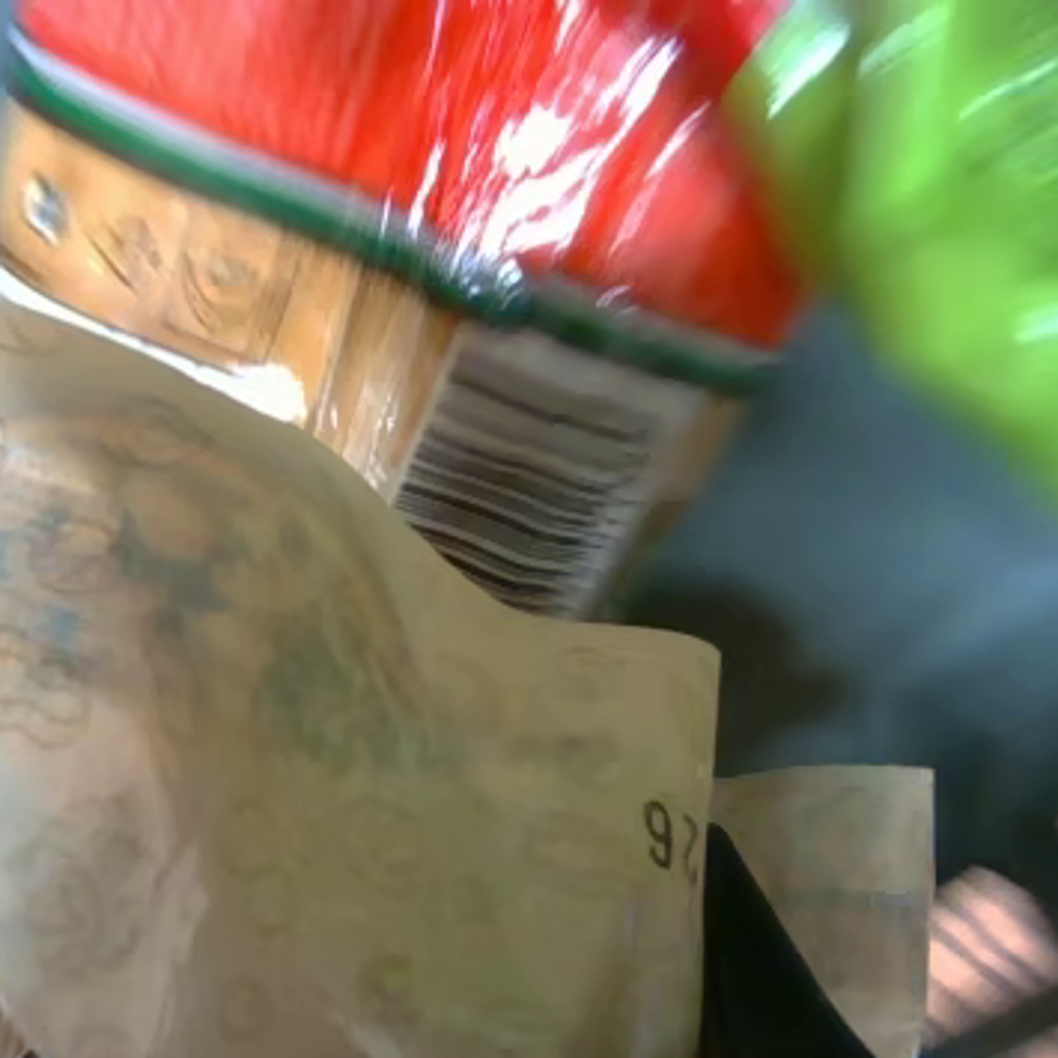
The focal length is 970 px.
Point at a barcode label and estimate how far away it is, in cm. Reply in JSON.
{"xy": [558, 427], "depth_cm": 9.7}
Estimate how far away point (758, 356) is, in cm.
9.9
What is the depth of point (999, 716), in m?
0.135
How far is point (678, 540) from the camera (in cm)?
13.4
